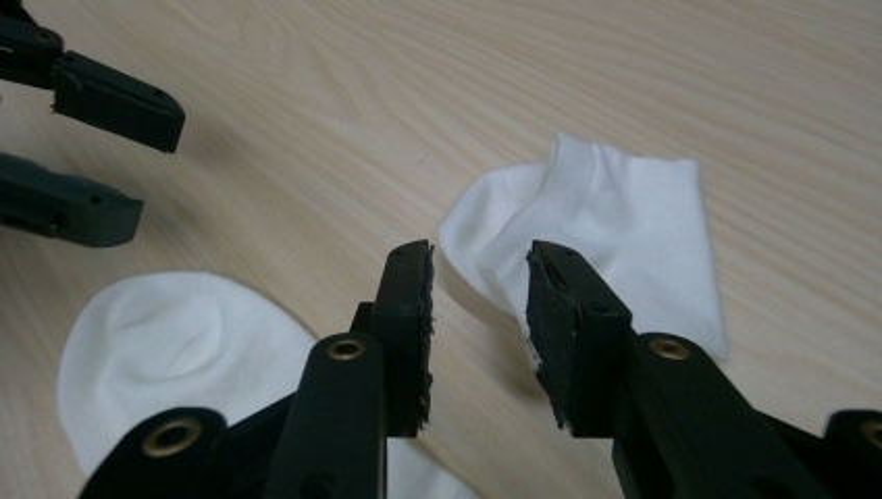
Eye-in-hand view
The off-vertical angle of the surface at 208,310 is 82 deg.
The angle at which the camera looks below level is 61 deg.
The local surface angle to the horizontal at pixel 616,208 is 20 deg.
